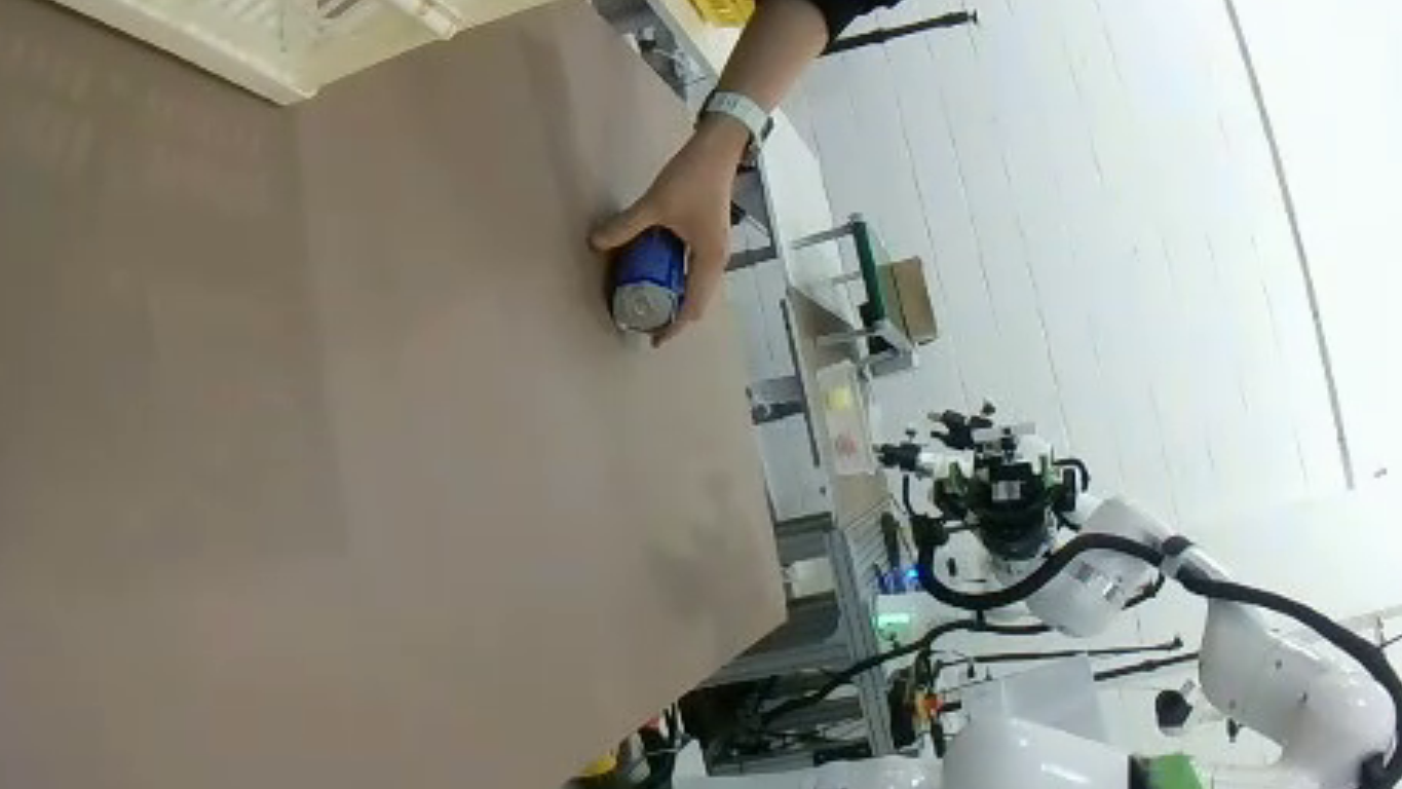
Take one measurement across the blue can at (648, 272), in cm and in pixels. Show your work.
Actual size ≈ 7.9 cm
Edge pixels: (648, 229), (648, 331)
Apparent size = 331 − 229 = 102 px
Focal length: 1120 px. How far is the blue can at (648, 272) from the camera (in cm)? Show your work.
Depth = focal length × actual size ÷ apparent size = 1120 × 7.9 ÷ 102 = 86.7 cm
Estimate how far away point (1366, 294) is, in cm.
390.6
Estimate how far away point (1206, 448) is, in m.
4.17
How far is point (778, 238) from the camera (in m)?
2.73
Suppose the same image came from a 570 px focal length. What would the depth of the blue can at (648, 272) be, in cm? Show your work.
Depth = focal length × actual size ÷ apparent size = 570 × 7.9 ÷ 102 = 44.1 cm
